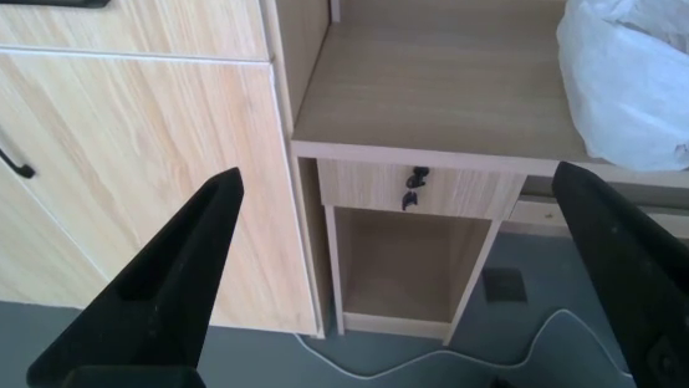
Q: Which one is closer to the lens, the point at x=143, y=8 or the point at x=102, y=275, in this image? Use a full sentence.
A: From the camera's viewpoint, the closer of the point at x=143, y=8 and the point at x=102, y=275 is the point at x=143, y=8.
Q: Between the point at x=399, y=286 and the point at x=331, y=161, which is nearer the lens? Use a full sentence.
A: In the depth comparison of the point at x=331, y=161 and the point at x=399, y=286, the closer one is the point at x=331, y=161.
Q: For my depth test, please say which of the point at x=92, y=153 and the point at x=642, y=228 is the farther object. Use a full sentence.
A: Of the point at x=92, y=153 and the point at x=642, y=228, the one with the larger depth is the point at x=92, y=153.
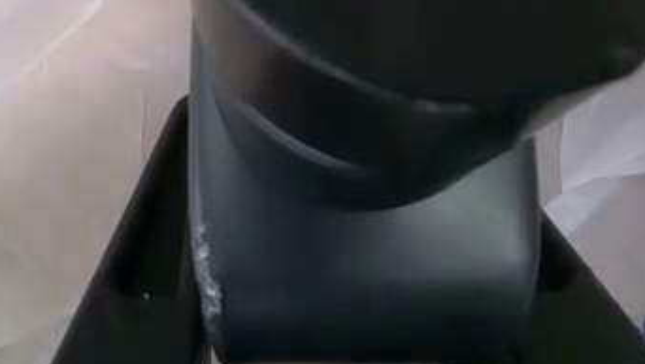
Q: Which one is closer to the lens, the point at x=148, y=238 or the point at x=457, y=248, in this image? Use a full sentence.
A: From the camera's viewpoint, the closer of the point at x=148, y=238 and the point at x=457, y=248 is the point at x=457, y=248.
Q: Between the point at x=91, y=363 and the point at x=93, y=248, which is nearer the lens? Use a full sentence.
A: In the depth comparison of the point at x=93, y=248 and the point at x=91, y=363, the closer one is the point at x=91, y=363.
Q: For my depth test, please say which of the point at x=406, y=357 and the point at x=65, y=287 is the farther object. Use a full sentence.
A: Of the point at x=406, y=357 and the point at x=65, y=287, the one with the larger depth is the point at x=65, y=287.
